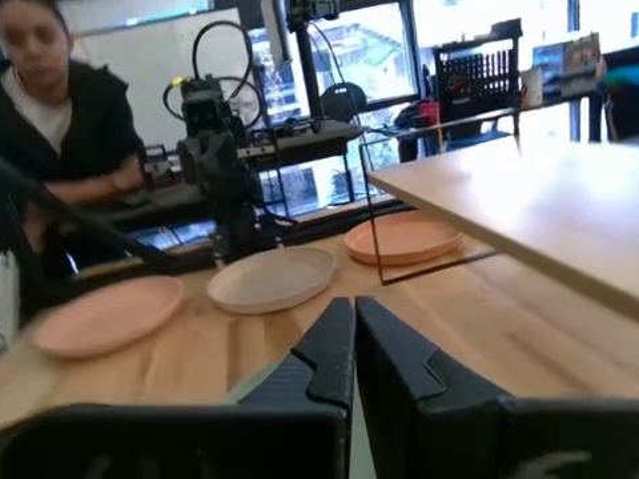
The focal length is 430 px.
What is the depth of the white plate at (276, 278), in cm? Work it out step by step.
Actual span ~ 18.3 cm
Edge pixels: (208, 294), (335, 268)
Span in the image = sqrt((335 - 208)**2 + (294 - 268)**2) = 130 px
Depth = focal length * actual span / span in the image = 430 * 18.3 / 130 = 60.5 cm
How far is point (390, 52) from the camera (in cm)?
330.7
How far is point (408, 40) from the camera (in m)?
3.309
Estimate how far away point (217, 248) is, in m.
0.765
